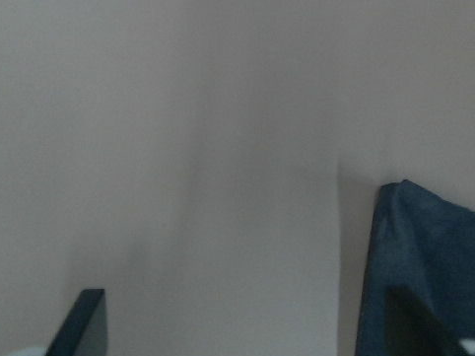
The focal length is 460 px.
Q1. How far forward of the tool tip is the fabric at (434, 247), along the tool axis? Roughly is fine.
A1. The fabric at (434, 247): 10 cm.

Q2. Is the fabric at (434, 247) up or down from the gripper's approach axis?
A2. The gripper should go down.

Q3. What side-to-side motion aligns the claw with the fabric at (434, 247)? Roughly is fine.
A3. Approximately 12 cm to the right.

